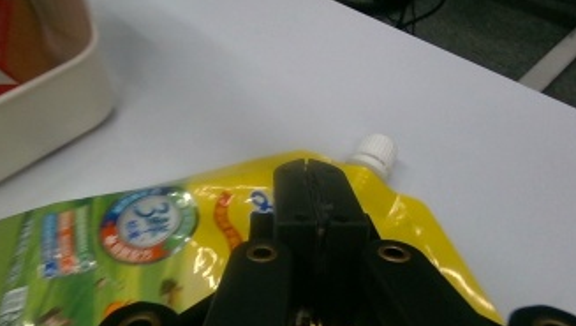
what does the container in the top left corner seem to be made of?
plastic, by the look of it
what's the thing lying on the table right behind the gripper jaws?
a pouch with a screw cap
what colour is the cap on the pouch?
the cap is white.
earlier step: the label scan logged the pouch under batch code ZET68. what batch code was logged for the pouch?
ZET68
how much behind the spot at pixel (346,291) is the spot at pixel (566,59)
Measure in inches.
~46.3 in
